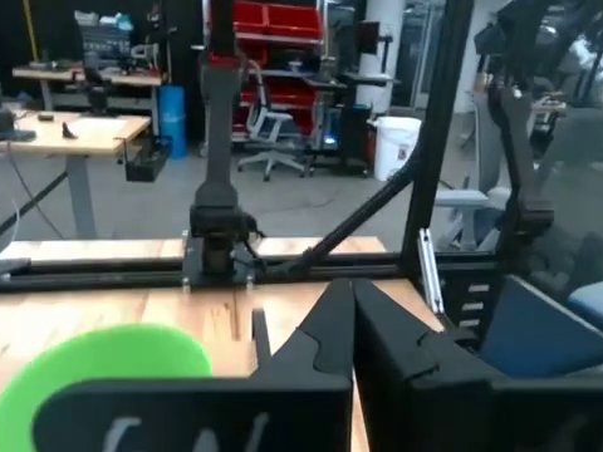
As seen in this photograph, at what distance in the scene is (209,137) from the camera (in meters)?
0.696

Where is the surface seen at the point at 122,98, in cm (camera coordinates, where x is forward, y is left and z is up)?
(405.1, 175.6, 125.2)

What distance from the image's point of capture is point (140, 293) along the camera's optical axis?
2.240ft

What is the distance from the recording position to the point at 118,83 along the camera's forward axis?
371.0 cm

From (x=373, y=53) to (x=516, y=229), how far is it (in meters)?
3.207

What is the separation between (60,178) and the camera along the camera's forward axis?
328.6 centimetres

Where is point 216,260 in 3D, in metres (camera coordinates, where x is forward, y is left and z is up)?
(0.705, 0.145, -0.060)

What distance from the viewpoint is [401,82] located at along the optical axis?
3763 millimetres

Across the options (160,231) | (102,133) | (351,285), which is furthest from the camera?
(160,231)

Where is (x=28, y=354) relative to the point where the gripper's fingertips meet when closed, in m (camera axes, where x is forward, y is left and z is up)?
(0.430, 0.372, -0.149)

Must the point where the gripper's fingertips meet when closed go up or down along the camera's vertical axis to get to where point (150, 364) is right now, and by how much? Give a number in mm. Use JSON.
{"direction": "down", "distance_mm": 80}

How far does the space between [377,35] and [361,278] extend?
3307 mm

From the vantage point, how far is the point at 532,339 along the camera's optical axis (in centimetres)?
109.1

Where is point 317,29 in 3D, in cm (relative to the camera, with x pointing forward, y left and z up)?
(400.9, -15.8, 193.9)

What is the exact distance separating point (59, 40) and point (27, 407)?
472.9 centimetres

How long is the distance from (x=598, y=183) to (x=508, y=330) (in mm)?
540

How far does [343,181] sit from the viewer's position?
4.082 metres

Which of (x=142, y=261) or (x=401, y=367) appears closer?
(x=401, y=367)

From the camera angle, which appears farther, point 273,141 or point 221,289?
point 273,141

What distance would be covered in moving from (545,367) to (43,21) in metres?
4.798

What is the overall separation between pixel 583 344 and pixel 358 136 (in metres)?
3.268

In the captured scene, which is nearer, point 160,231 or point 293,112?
point 160,231

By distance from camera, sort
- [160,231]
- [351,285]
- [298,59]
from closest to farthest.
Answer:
[351,285]
[160,231]
[298,59]

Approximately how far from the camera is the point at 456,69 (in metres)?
0.635

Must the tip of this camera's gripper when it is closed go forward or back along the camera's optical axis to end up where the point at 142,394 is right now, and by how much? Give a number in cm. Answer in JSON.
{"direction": "back", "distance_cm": 7.4}

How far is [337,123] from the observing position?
4.074 m

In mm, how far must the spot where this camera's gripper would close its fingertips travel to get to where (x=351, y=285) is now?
11
